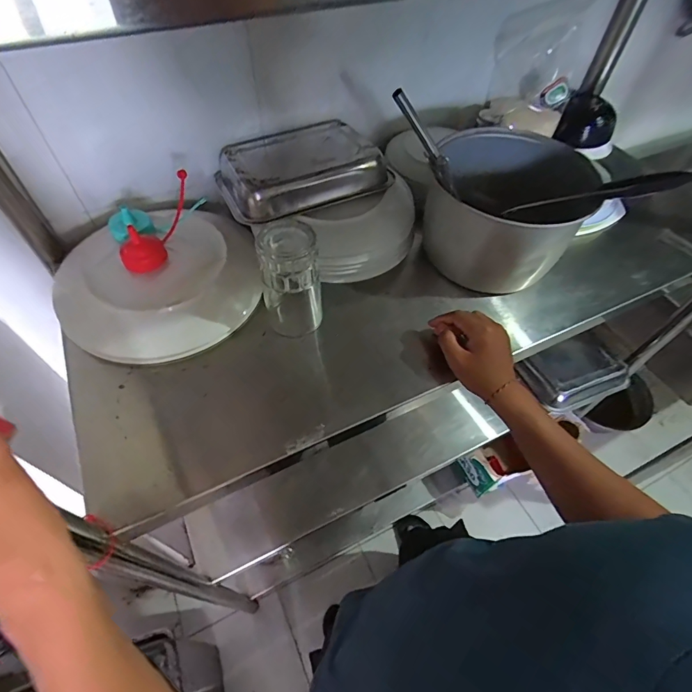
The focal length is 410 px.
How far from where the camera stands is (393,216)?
64.8 centimetres

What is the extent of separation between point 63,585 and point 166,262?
0.426 metres

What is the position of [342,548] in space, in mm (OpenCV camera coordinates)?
(-13, 670, 1349)

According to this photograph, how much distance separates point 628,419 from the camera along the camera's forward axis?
1.806 m

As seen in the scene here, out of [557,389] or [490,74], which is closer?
[490,74]

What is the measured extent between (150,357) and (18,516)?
0.992 feet

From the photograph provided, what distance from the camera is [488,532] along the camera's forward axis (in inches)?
57.63

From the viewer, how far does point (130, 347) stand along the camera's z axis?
20.78 inches

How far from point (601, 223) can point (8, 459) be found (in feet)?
2.853

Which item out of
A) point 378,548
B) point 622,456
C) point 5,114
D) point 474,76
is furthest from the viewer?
point 622,456

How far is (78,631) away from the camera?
268 millimetres

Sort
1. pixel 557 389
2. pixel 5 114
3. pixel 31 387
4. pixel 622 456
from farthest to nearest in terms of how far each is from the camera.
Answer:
pixel 622 456, pixel 557 389, pixel 31 387, pixel 5 114

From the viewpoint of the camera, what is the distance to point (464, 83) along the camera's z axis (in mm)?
799

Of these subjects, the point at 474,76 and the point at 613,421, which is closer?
the point at 474,76

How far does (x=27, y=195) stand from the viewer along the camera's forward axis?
22.58 inches

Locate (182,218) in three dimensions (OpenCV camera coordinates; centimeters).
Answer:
(-24.6, -19.0, 61.0)

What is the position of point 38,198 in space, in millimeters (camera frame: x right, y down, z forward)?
(-449, -216, 595)

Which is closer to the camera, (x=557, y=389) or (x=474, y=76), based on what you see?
(x=474, y=76)

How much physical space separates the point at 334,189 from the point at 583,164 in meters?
0.346

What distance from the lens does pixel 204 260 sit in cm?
59.6

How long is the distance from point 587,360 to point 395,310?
60.2cm

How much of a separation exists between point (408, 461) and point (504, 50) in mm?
865

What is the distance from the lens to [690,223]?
703 mm
